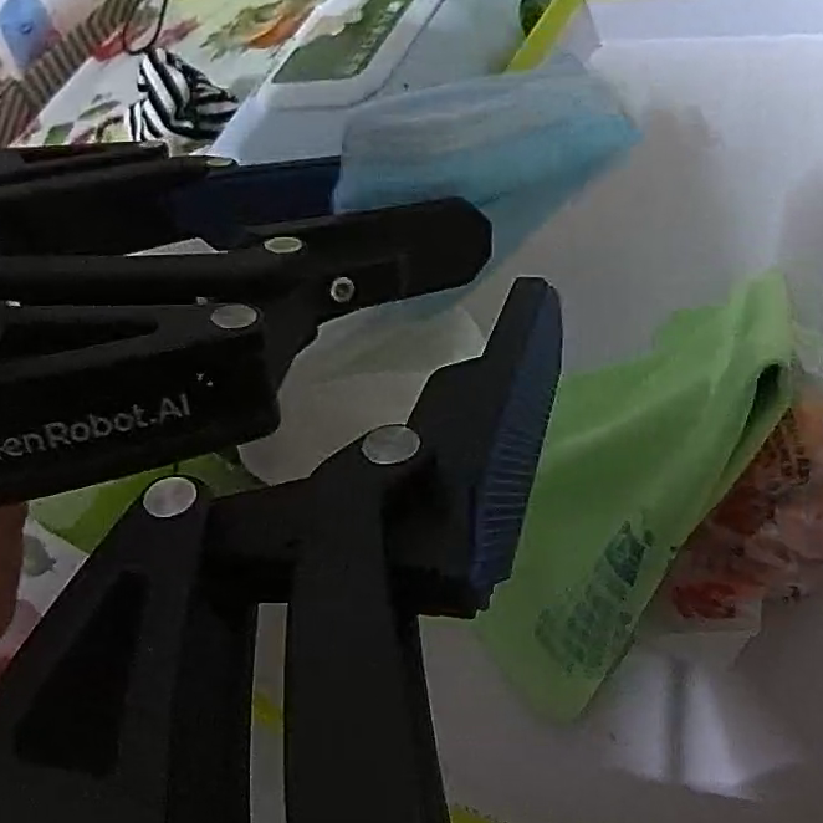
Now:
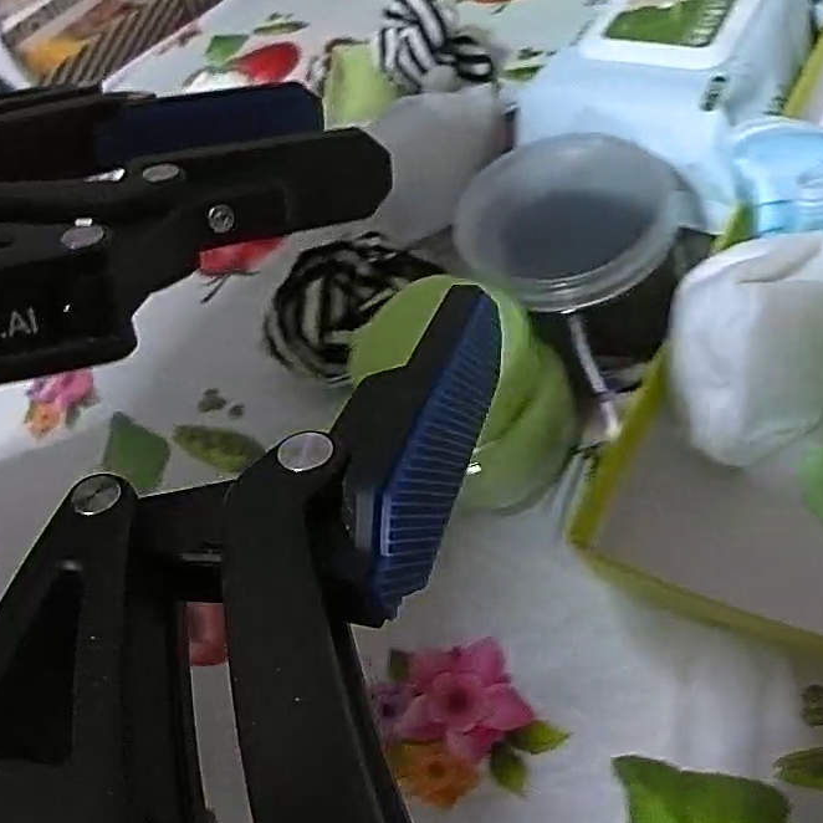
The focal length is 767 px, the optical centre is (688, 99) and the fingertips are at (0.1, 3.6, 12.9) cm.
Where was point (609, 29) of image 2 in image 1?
[280, 70]
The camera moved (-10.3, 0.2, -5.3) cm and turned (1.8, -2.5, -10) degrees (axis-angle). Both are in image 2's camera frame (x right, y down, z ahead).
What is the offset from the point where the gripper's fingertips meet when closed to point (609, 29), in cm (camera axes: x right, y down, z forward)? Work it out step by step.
Match in image 1: (280, 70)
Lens distortion: too large to triangulate
Estimated depth ≈ 31.3 cm
Right of the camera = (x - centre x) · depth / focal length = (609 - 688) · 31.3 / 767 = -3.2 cm
Down from the camera = (y - centre y) · depth / focal length = (29 - 99) · 31.3 / 767 = -2.9 cm
From the fingertips = (right, down, depth) - fingertips = (-3.2, -2.9, 31.3) - (0.1, 3.6, 12.9) = (-3.3, -6.5, 18.4) cm
Between the fingers? no
